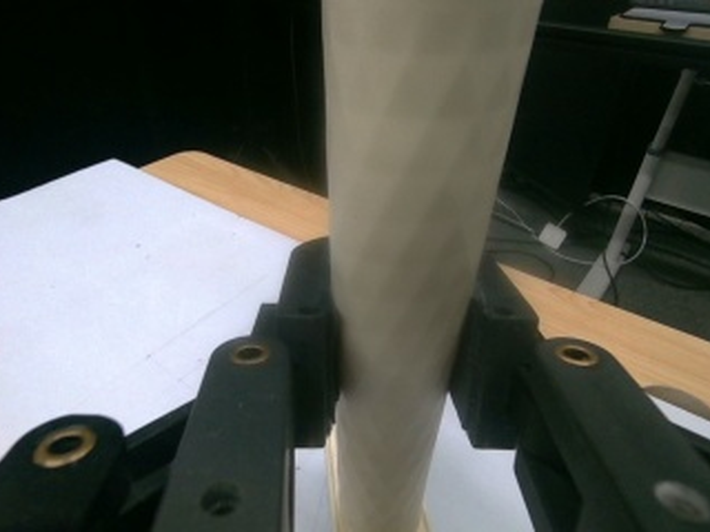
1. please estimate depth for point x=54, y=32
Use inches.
36.6 in.
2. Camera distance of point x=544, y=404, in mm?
67 mm.
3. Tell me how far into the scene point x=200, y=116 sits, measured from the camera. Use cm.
140.2 cm.
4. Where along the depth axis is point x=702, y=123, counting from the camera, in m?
1.277 m.
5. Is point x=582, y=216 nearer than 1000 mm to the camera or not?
No.
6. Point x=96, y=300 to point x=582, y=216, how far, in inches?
64.0 in.
